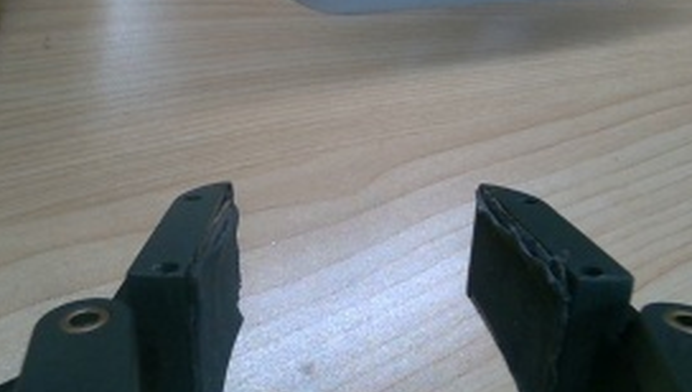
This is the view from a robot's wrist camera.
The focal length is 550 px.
What is the depth separation between the point at 120,113 and the point at 344,87, the farther of the two? A rough figure will do.
4 centimeters.
Depth to the point at 131,362, please. A rough figure will do.
6 centimeters.
What depth would a depth sensor at the camera report for the point at 390,210? A rough figure will do.
18 centimeters.
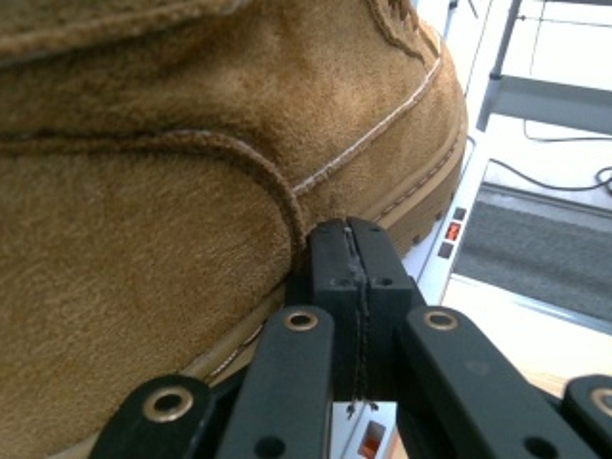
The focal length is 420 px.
What is the depth separation between the point at 423,109 and the point at 559,278, the farther of the two? A rough figure will do.
107 centimeters.
Depth to the point at 542,182, please. A rough figure will do.
158 centimeters.
What depth would a depth sensor at the camera report for the point at 544,379? A rough figure will do.
31 centimeters.
